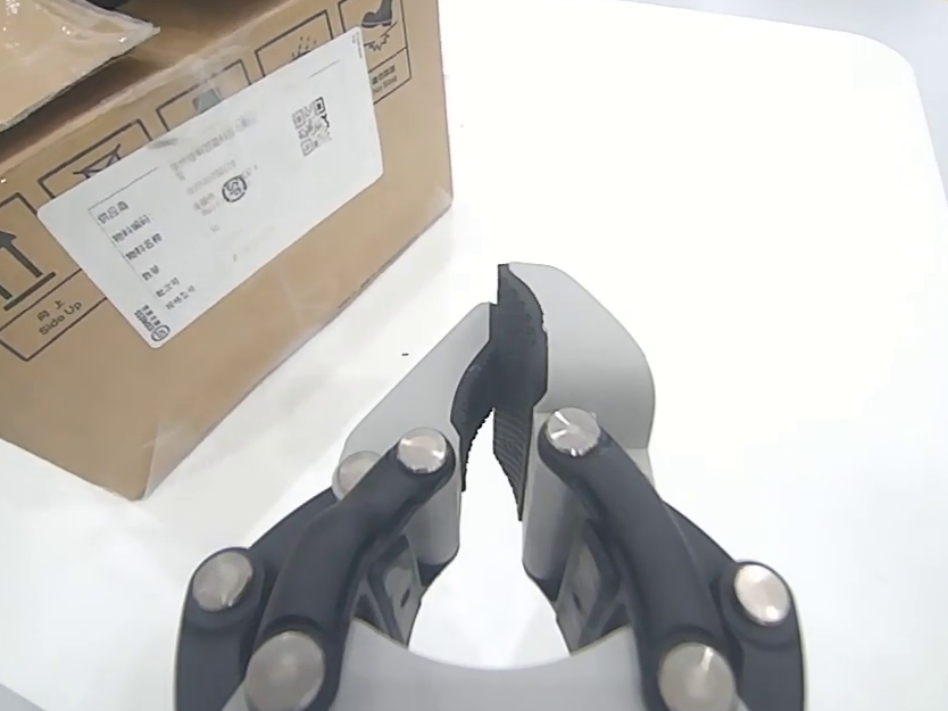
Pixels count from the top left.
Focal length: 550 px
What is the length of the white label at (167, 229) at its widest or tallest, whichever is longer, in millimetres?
130 mm.
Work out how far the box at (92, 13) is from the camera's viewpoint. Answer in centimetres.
16.7 cm.
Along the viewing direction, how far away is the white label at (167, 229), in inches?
7.7 in.
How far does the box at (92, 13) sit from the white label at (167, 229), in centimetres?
7.2 cm.
